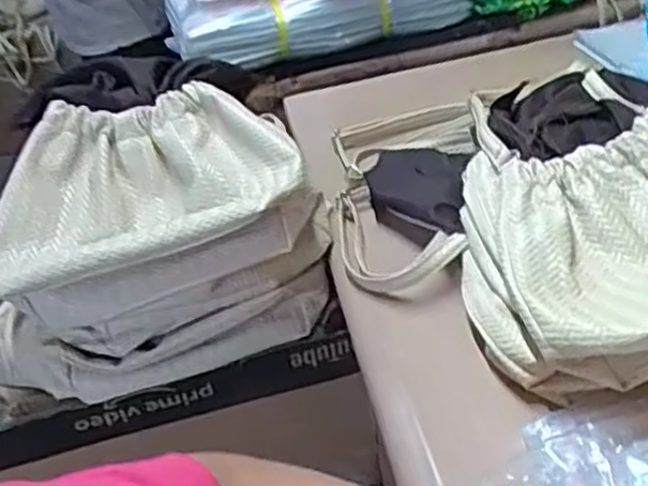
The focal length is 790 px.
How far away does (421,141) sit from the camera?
981 millimetres

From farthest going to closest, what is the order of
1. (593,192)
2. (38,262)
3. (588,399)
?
1. (38,262)
2. (593,192)
3. (588,399)

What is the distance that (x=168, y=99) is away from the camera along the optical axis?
82.0 centimetres

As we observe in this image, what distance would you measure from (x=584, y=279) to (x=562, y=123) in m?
0.189

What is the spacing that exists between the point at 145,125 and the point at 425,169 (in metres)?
0.298

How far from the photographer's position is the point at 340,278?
0.790 m

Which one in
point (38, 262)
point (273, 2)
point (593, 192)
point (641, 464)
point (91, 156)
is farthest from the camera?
point (273, 2)

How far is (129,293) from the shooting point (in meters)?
0.750

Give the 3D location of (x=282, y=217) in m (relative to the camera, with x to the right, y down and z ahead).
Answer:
(-0.038, -0.023, 0.716)

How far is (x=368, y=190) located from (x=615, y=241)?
0.315 meters

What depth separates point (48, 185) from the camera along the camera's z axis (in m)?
0.789

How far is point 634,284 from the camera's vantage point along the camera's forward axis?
0.576 m

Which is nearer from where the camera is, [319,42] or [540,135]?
[540,135]

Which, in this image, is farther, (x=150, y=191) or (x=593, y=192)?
(x=150, y=191)

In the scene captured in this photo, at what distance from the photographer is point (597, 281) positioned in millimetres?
593

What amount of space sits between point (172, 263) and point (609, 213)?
393mm

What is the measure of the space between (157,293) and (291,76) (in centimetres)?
72.2

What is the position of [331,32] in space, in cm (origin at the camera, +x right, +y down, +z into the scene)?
(1.3, -36.1, 134.6)

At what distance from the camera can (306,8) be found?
4.398 ft

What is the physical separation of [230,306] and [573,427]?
1.286 feet

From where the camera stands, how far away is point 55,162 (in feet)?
2.701

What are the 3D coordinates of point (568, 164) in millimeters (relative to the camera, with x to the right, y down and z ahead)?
(212, -68, 671)

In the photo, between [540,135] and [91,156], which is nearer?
[540,135]
